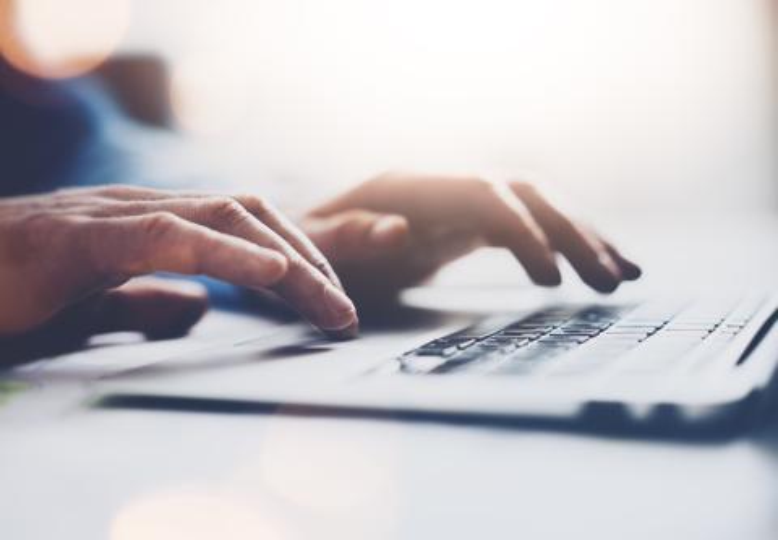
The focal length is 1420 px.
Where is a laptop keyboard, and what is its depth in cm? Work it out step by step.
Position in the image: (585, 338)
Opposite edges: (397, 360), (751, 318)
Apparent size = √((751 − 397)² + (360 − 318)²) = 356 px
Actual size ≈ 12.5 cm
Depth = focal length × actual size / apparent size = 1420 × 12.5 / 356 = 49.9 cm
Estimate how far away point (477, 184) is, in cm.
65.7
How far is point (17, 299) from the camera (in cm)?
53.7
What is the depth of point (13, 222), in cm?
54.7
